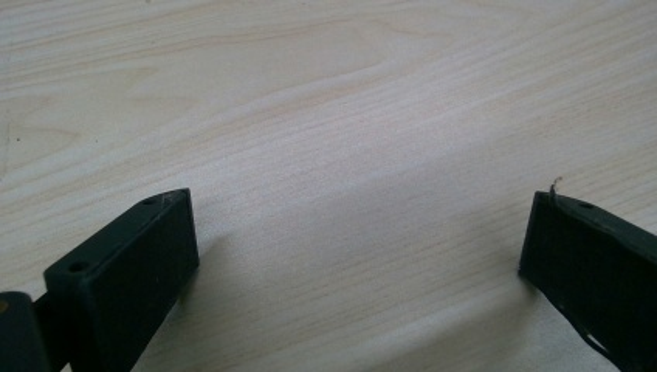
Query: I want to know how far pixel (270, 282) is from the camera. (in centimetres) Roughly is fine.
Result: 10 cm.
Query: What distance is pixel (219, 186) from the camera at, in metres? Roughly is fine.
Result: 0.11 m.
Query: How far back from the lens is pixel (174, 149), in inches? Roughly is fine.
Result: 5 in.
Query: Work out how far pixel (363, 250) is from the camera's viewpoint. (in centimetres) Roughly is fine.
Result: 10 cm.
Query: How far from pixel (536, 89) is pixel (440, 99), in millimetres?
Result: 37 mm.
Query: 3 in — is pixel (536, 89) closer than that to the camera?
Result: No.
